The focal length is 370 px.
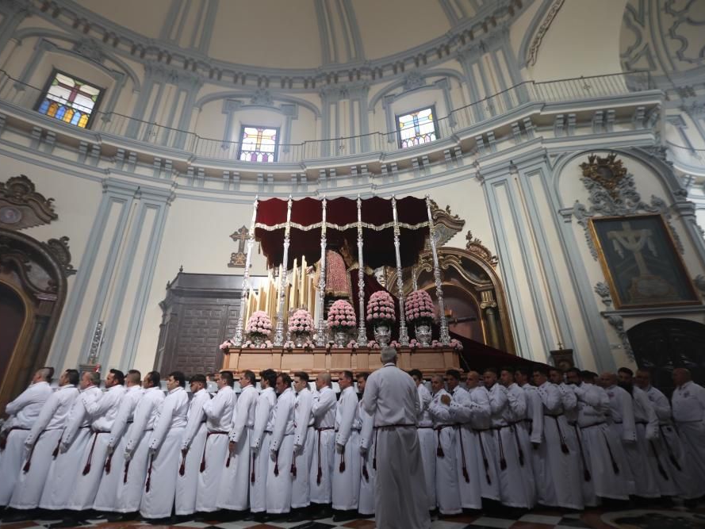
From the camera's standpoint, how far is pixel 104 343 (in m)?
8.05

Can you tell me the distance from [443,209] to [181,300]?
6729 millimetres

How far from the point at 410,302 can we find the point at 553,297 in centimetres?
324

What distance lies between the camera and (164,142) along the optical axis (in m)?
10.6

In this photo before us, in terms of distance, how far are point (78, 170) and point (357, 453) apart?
9757mm

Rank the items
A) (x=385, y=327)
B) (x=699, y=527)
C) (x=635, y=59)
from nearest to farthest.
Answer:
(x=699, y=527), (x=385, y=327), (x=635, y=59)

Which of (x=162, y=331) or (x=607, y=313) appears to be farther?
(x=162, y=331)

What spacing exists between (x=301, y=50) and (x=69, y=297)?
10.7 metres

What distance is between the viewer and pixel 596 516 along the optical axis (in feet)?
12.2

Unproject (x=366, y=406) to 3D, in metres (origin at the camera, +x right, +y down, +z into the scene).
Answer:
(0.13, 1.33, 3.49)

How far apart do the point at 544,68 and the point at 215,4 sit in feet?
34.9

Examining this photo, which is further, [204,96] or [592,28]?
[204,96]

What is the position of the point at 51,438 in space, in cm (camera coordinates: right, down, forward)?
(-330, 192, 405)

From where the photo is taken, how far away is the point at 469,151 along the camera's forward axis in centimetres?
998

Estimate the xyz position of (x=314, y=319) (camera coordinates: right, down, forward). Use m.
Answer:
(-0.73, 1.05, 7.14)

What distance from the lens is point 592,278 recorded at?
766 centimetres

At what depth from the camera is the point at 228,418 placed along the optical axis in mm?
4254

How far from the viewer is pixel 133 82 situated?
11.3 meters

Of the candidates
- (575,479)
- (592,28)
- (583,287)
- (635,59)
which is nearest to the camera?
(575,479)

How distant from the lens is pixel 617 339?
706cm

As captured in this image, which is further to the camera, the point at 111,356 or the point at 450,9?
the point at 450,9

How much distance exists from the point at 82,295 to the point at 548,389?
9250 millimetres

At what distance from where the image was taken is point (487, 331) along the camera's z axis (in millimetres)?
8316
